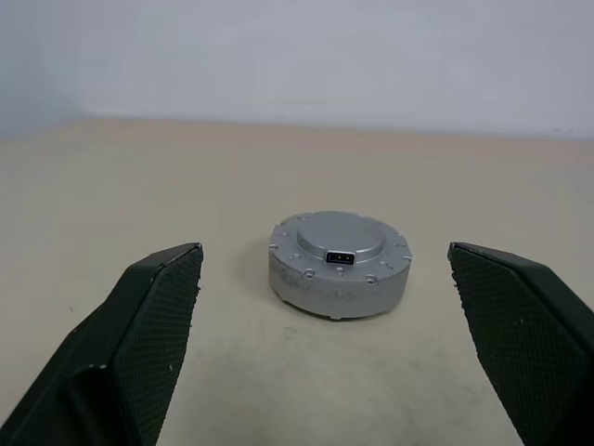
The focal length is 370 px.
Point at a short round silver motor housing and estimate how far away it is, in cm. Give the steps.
Location: (339, 265)
Opposite edges: (269, 265), (409, 265)
Span in pixels = 409 - 269 = 140 px
Actual span ≈ 8.1 cm
Depth = focal length × actual span / span in pixels = 370 × 8.1 / 140 = 21.4 cm
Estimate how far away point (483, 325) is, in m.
0.085
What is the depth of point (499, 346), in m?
0.078
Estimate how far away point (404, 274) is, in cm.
21.0
